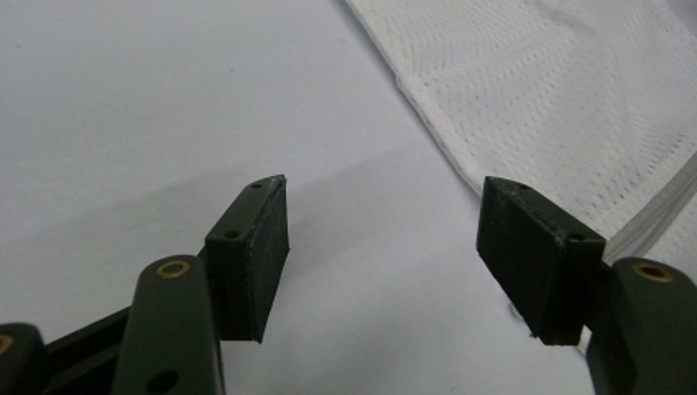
Prompt: depth from camera for the spot at (370,208)
Response: About 15.1 centimeters.

Prompt: Based on this photo, what's the distance between the spot at (124,199) and the spot at (469,50)?
Response: About 18.8 centimeters.

Prompt: Give me the range from the camera to the spot at (390,209).
Response: About 15.4 centimeters.

Prompt: I'm trying to tell which is farther from the camera, the spot at (133,46) or the spot at (469,50).
Response: The spot at (469,50).

Prompt: Quick one: depth of the spot at (332,318)?
Response: About 13.2 centimeters.

